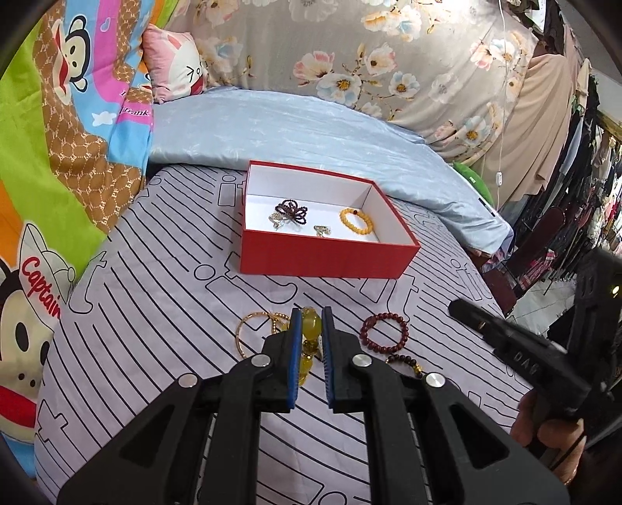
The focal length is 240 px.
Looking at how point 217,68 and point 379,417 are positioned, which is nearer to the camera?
point 379,417

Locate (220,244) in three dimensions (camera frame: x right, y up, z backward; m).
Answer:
(-0.119, 0.011, -0.298)

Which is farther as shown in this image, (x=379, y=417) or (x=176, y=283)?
(x=176, y=283)

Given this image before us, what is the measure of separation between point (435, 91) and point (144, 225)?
1403 mm

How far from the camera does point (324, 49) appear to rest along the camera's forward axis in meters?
0.818

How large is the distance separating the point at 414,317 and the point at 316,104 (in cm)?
106.1

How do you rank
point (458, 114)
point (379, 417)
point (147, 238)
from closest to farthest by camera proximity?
point (379, 417) → point (147, 238) → point (458, 114)

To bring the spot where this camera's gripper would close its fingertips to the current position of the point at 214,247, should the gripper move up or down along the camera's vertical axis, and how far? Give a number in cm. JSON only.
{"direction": "up", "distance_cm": 4.1}

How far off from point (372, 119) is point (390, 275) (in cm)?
109.3

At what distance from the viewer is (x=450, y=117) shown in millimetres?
1015

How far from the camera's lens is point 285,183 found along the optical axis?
39.6 centimetres

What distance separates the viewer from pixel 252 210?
1.204 ft

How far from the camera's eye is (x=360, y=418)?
7.30 inches

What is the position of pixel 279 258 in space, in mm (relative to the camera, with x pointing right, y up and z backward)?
(-35, -7, -266)

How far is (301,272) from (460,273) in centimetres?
32.2

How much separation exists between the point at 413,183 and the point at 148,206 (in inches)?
24.17

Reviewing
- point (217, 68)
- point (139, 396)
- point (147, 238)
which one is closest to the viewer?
point (139, 396)

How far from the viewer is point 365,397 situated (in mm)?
62

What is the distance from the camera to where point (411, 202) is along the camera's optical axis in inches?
22.35

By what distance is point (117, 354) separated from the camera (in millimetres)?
154

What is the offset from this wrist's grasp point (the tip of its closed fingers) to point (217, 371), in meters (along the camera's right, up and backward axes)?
(-0.086, -0.074, -0.056)

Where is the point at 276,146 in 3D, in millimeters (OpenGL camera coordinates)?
(-79, 241, -501)

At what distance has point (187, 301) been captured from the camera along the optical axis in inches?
8.86

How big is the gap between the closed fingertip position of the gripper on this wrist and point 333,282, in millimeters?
175

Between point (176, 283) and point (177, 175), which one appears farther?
point (177, 175)

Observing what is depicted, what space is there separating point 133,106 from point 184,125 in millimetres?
169

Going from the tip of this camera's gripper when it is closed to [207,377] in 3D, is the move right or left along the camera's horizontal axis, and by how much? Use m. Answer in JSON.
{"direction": "left", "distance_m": 0.093}
